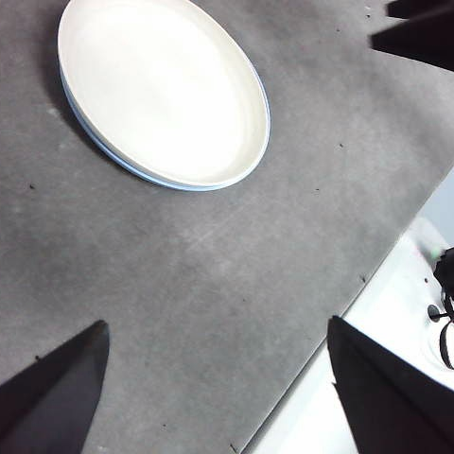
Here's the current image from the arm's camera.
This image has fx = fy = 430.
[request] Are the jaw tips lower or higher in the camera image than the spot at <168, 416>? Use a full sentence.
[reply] In the camera image, the jaw tips appear higher than the spot at <168, 416>.
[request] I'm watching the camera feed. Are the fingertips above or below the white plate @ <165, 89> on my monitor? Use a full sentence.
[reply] In the shot, the fingertips are below the white plate @ <165, 89>.
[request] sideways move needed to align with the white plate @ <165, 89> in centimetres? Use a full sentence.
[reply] Relative to the jaws, the side-to-side position of the white plate @ <165, 89> is 5.2 cm left.
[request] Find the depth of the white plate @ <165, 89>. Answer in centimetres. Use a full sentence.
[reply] The distance between the lens and the white plate @ <165, 89> is 40.4 cm.
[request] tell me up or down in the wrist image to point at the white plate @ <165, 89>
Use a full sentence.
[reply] To point straight at the white plate @ <165, 89>, the robot's hand shifts in its camera picture up.
